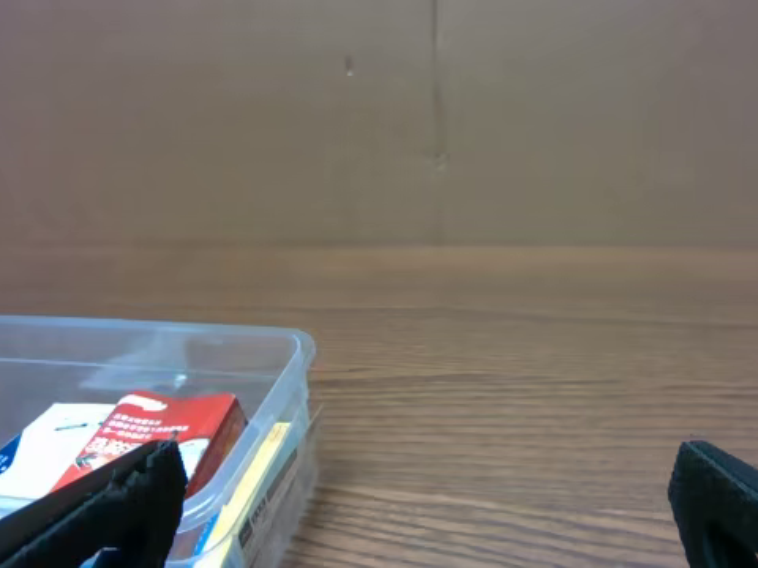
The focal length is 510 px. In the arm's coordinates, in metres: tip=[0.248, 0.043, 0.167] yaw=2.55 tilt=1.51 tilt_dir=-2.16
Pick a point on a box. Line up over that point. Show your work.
Box: at (5, 363)
Spot straight below the gripper: below the picture
Gap right in the picture ≈ -0.301 m
Gap up in the picture ≈ 0.216 m
Picture right, in the arm's axes = (cos(yaw), sin(yaw)) = (cos(2.55), sin(2.55)) = (-0.830, 0.558)
Picture up, in the arm's axes = (-sin(yaw), cos(yaw)) = (-0.558, -0.830)
Move = gap right * picture right + gap up * picture up = -0.301 * (-0.830, 0.558) + 0.216 * (-0.558, -0.830) = (0.129, -0.347) m
Goal = tip + move = (0.248, 0.043) + (0.129, -0.347) = (0.377, -0.304) m
Distance to move = sqrt(0.129^2 + (-0.347)^2) = 0.370 m
Already lined up (within 0.02 m)? 0.370 >= 0.02, so no
